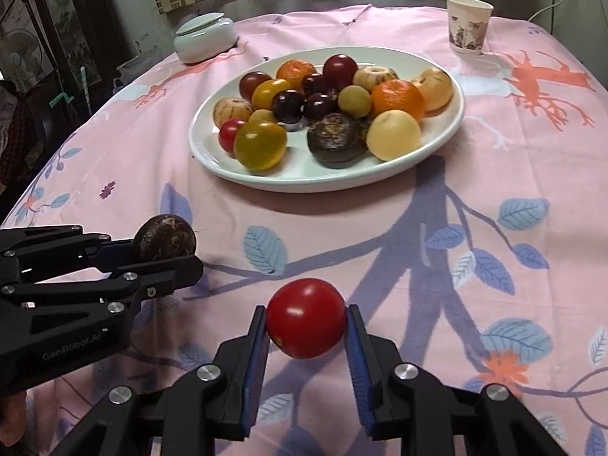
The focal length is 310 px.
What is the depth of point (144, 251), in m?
0.149
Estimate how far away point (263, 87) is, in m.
0.268
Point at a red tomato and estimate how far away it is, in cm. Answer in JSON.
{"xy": [306, 318], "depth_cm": 10.3}
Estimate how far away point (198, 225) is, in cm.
22.4
